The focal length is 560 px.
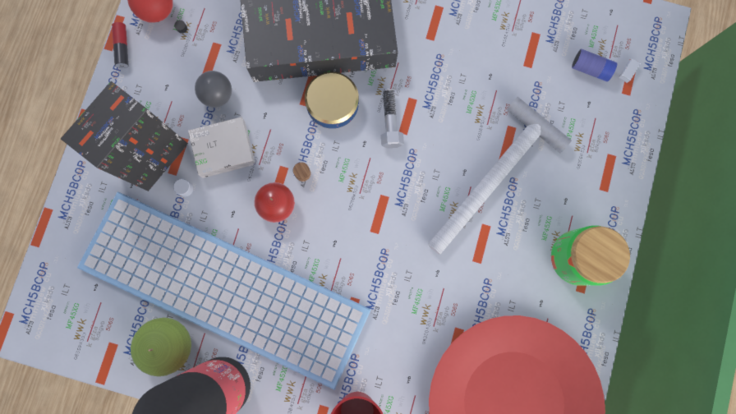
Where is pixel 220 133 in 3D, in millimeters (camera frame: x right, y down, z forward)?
(-229, -114, 878)

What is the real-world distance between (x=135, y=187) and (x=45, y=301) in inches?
8.58

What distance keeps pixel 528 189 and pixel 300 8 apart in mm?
457

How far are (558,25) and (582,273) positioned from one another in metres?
0.425

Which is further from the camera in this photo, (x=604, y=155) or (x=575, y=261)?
(x=604, y=155)

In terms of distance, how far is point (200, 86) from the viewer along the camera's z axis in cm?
86.1

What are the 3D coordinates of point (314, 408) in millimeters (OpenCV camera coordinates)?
(-81, 303, 849)

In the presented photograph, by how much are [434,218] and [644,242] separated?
0.457m

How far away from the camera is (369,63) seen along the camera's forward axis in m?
0.898

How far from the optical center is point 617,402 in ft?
3.279

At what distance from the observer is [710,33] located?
1864 millimetres

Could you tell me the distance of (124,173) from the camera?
78.7cm

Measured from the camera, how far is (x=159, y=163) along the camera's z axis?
33.91 inches

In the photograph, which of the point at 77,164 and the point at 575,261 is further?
the point at 77,164

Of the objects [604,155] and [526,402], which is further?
[604,155]

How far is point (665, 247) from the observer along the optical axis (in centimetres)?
98.7

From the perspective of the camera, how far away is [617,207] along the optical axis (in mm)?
900
